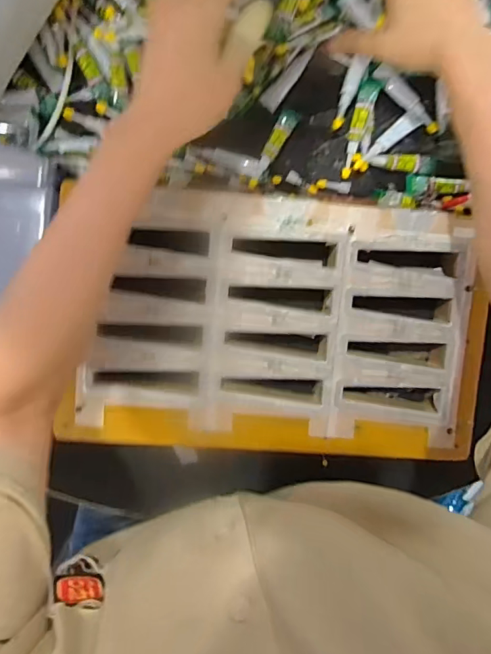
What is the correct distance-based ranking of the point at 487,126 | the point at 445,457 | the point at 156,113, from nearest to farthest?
the point at 156,113, the point at 487,126, the point at 445,457

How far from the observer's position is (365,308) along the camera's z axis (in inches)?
16.20

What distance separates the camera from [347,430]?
42.2 centimetres

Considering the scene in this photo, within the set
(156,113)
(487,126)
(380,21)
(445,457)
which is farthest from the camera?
(445,457)

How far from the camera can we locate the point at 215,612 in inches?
8.97

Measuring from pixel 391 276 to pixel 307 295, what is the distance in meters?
0.079

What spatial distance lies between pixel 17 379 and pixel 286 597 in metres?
0.194

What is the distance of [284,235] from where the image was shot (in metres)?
0.391

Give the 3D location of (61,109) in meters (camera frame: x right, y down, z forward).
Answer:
(-0.161, -0.190, 0.391)

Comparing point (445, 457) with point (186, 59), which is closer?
point (186, 59)

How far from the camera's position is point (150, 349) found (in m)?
0.400

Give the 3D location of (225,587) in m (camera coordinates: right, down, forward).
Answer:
(-0.011, 0.134, 0.241)

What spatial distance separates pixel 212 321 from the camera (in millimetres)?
400

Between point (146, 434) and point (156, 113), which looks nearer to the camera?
point (156, 113)

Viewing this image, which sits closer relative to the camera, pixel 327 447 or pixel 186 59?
pixel 186 59

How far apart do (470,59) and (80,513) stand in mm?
603

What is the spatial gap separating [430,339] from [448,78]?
0.708ft

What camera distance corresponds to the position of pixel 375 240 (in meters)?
0.399

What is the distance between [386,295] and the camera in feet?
1.350

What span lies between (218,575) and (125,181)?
9.12 inches

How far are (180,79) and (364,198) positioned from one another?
211mm

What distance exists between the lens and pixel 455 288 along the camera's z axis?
0.410 m

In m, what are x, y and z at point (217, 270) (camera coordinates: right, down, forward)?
(-0.024, -0.049, 0.393)
